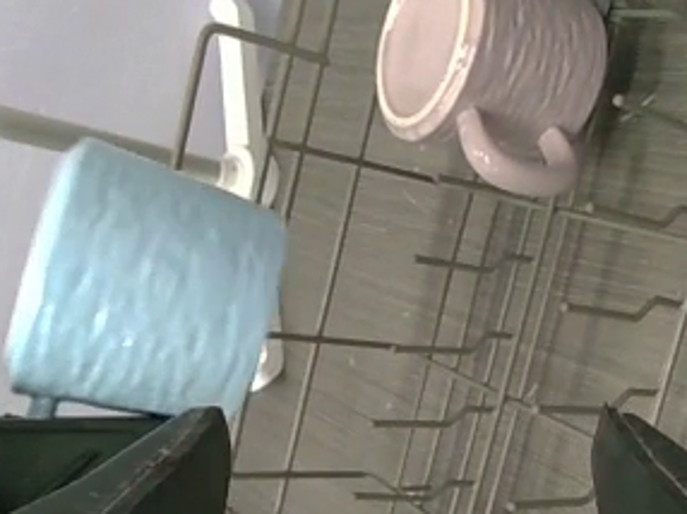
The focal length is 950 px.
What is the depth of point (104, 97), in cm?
83.1
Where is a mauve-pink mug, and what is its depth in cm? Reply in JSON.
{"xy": [484, 54], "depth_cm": 44.0}
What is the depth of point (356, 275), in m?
0.712
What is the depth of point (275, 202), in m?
0.814
